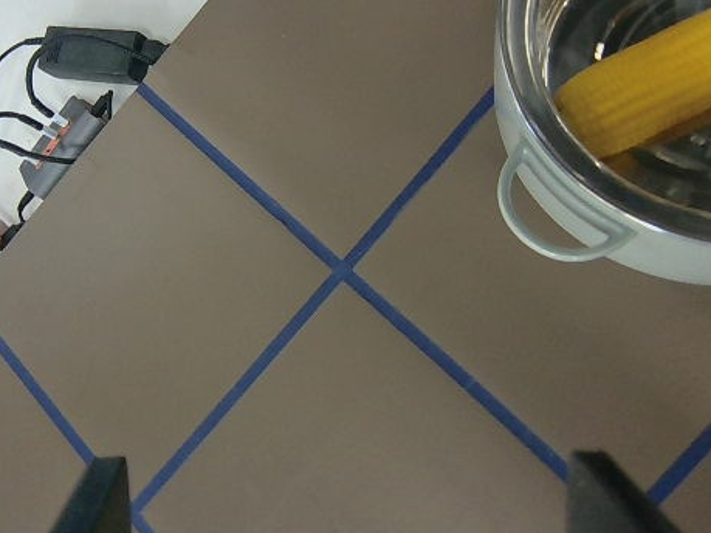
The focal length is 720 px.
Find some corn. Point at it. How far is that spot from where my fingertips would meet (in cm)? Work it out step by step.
Where the fingertips would meet: at (341, 470), depth ≈ 16.0 cm
Corn: at (707, 64), depth ≈ 38.6 cm
Forward = object depth - fingertip depth = 38.6 - 16.0 = 22.6 cm
Right of the fingertips ≈ 21.4 cm
Down from the fingertips ≈ -13.7 cm
Distance = √(forward² + right² + down²) = √(22.6² + 21.4² + (-13.7)²) = 34.0 cm
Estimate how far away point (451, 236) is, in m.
0.50
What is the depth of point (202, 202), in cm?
56.1
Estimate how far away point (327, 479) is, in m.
0.49
